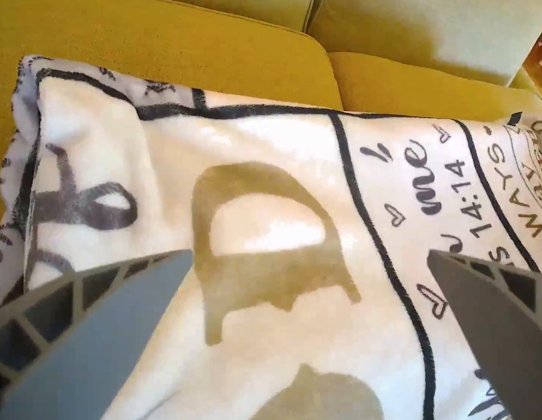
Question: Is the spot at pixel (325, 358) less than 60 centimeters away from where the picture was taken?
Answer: yes

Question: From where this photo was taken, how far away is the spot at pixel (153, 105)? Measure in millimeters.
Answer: around 287 millimeters

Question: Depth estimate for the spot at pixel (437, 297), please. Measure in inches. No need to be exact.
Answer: around 12 inches

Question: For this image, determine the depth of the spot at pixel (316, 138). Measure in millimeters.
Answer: around 328 millimeters

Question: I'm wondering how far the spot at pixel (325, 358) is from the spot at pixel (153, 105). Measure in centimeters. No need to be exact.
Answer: around 22 centimeters

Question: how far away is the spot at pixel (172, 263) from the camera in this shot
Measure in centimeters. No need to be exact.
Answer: around 11 centimeters

